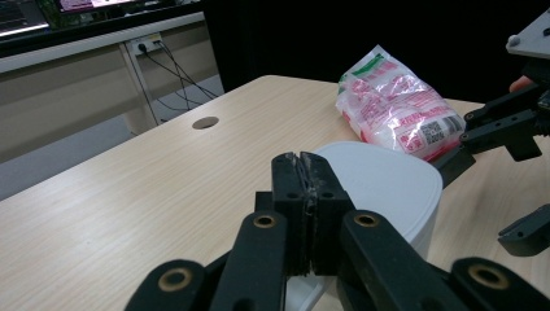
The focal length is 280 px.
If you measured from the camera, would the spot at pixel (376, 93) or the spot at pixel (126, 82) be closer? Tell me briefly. the spot at pixel (376, 93)
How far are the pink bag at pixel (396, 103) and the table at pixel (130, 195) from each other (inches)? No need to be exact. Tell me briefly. Approximately 14 inches.
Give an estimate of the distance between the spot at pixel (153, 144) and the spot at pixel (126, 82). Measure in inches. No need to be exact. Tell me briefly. Somewhere around 49 inches.
